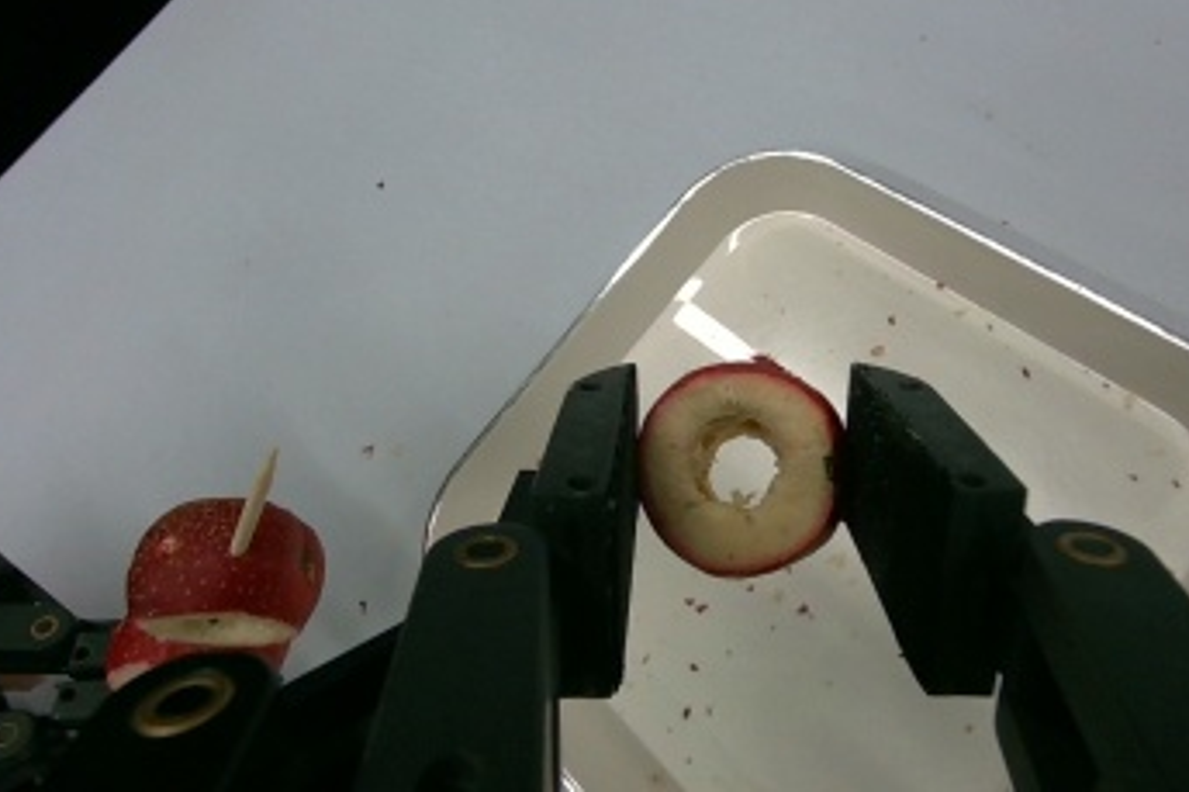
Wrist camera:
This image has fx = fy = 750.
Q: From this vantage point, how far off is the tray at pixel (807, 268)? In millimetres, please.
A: About 199 millimetres.
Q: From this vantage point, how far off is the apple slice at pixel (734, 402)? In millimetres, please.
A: About 85 millimetres.
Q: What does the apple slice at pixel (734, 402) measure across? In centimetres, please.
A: Around 2 centimetres, I'd say.
